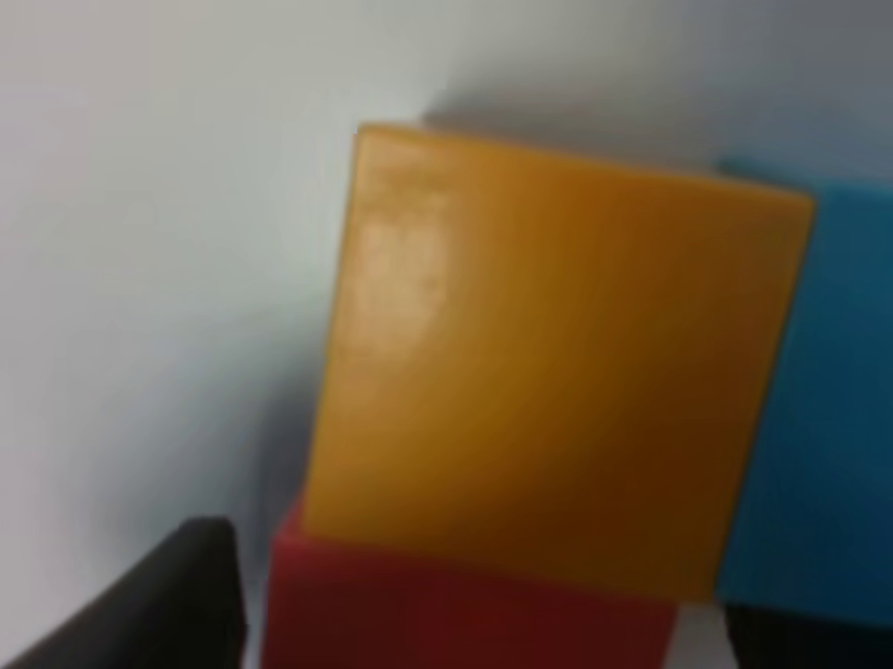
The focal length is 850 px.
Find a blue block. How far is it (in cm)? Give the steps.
Location: (825, 418)
Endpoints: (803, 612), (867, 187)
Apparent size = sqrt((867 - 803)**2 + (612 - 187)**2) = 430 px
Real size ~ 4.2 cm
Distance = focal length * real size / apparent size = 850 * 4.2 / 430 = 8.3 cm
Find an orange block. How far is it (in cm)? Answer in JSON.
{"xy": [551, 363], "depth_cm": 8.1}
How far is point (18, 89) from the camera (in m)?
0.119
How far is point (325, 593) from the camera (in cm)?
9.0
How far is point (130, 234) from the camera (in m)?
0.123
